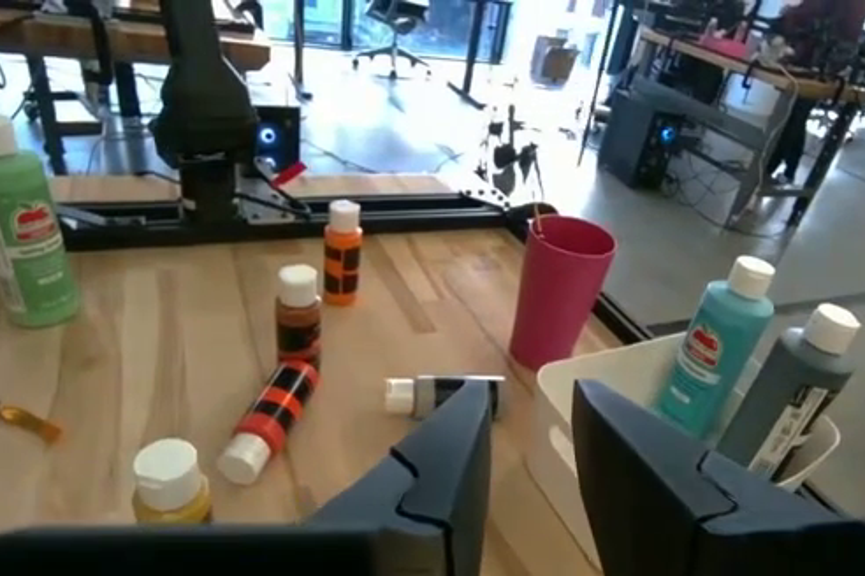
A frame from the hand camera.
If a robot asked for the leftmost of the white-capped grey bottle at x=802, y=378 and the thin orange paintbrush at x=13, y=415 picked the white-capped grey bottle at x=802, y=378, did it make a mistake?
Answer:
yes
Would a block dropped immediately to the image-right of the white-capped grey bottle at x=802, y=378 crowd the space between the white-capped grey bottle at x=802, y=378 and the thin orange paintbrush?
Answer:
no
